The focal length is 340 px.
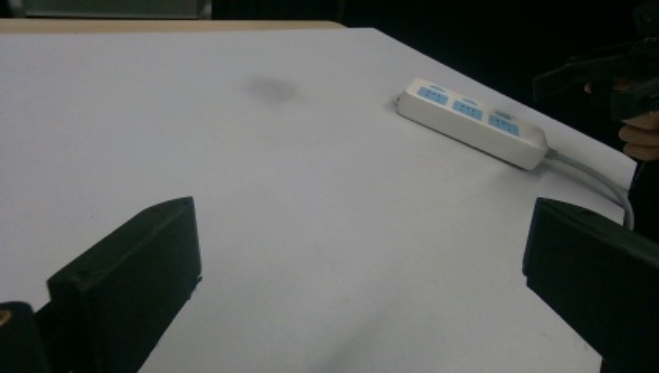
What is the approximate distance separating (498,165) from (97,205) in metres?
0.36

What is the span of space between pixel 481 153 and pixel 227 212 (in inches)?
11.31

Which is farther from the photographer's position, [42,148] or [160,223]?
[42,148]

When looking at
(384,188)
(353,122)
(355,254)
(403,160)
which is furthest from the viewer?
(353,122)

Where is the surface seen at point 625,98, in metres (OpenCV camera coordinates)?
(0.254, -0.076, 0.287)

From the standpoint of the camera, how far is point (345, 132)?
33.2cm

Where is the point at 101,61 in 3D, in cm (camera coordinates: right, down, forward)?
(-21.5, -11.8, 31.6)

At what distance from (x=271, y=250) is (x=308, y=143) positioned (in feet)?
0.41

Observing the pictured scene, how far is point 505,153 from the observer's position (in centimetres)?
36.6

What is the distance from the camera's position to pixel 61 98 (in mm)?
260

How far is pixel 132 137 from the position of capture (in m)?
0.25

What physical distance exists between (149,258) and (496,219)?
279 mm

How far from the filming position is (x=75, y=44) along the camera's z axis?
0.33 meters

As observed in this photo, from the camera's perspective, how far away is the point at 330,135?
0.32m

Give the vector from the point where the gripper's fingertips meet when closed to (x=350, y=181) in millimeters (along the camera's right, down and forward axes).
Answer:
(7, -12, 160)

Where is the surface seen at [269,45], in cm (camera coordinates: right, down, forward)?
(-8.1, -19.1, 45.5)

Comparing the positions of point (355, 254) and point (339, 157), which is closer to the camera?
point (355, 254)

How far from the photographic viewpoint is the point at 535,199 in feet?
1.08

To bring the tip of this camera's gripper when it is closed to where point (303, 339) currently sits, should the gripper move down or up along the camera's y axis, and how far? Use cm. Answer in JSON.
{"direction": "down", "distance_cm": 6.8}

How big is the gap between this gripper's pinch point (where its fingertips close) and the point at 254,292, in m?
0.09

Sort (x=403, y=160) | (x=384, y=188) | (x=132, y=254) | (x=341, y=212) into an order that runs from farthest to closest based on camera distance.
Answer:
(x=403, y=160) > (x=384, y=188) > (x=341, y=212) > (x=132, y=254)

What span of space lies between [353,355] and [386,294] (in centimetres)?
4.3

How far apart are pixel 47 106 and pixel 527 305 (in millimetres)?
368

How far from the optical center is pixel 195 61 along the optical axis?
363 millimetres

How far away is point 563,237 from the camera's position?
0.07 meters

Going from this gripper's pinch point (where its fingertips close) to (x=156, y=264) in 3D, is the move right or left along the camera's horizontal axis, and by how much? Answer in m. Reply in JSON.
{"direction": "left", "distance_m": 0.047}

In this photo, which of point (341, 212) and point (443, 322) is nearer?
point (443, 322)
